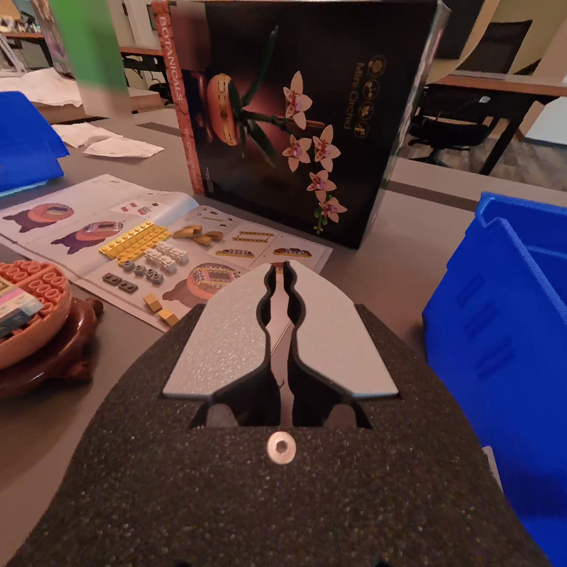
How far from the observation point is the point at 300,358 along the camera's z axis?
0.238 ft

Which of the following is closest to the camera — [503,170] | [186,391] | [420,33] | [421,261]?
[186,391]

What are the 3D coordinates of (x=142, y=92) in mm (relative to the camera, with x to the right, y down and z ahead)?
(-428, -580, 723)

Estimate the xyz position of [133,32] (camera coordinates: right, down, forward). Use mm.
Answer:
(-2693, -4504, 4266)

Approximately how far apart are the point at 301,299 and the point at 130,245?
0.24 m

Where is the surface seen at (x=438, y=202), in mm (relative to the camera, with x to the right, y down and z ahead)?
(250, -131, 382)

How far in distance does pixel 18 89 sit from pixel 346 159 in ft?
2.67

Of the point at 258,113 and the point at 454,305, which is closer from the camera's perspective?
the point at 454,305

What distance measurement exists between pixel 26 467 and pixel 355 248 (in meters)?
0.30

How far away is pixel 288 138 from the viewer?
0.24m

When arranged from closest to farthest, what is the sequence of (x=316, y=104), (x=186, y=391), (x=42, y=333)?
(x=186, y=391) < (x=42, y=333) < (x=316, y=104)

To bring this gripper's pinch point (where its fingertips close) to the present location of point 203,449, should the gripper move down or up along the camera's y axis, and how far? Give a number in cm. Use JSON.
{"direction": "down", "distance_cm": 4.4}

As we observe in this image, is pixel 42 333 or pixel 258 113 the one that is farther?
pixel 258 113

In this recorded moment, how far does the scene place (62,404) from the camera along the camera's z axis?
0.15 metres

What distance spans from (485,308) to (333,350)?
95 millimetres

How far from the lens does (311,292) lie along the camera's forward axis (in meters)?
0.10

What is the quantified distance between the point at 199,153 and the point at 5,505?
342 mm

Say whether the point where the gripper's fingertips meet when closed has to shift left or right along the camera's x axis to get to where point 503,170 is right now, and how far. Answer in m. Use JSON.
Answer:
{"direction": "right", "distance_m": 2.267}

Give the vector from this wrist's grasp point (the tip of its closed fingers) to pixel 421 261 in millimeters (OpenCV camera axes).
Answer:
(159, -15, 128)

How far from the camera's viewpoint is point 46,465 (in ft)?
0.42

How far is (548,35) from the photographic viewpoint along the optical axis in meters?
3.18

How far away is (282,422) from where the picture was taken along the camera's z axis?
0.491ft

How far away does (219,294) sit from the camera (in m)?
0.10

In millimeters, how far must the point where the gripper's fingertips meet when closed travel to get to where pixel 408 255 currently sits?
203

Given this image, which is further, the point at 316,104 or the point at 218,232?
the point at 218,232

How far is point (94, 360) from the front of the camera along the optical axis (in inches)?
6.77

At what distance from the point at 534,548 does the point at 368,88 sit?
244 millimetres
